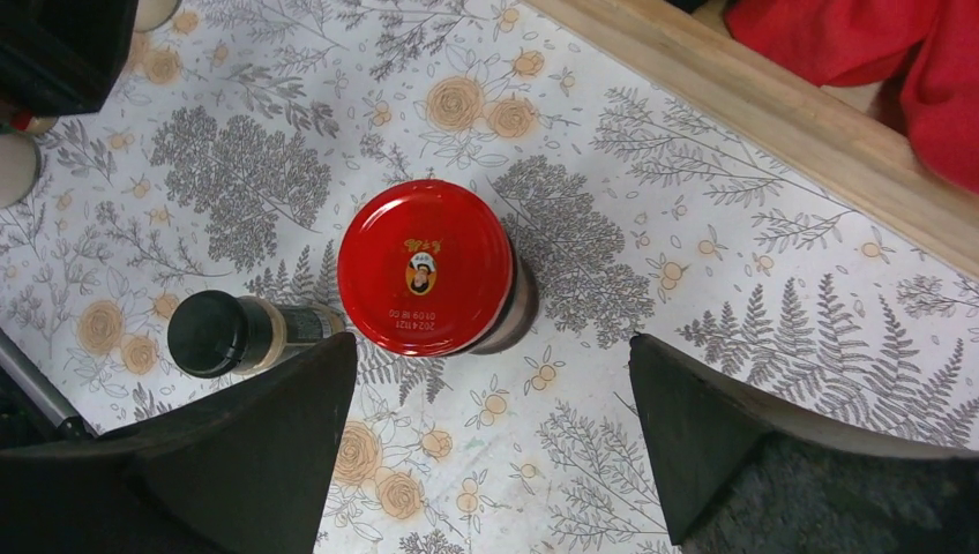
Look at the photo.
Are the gripper fingertips closer than 0.024 meters to the red-lidded jar?
no

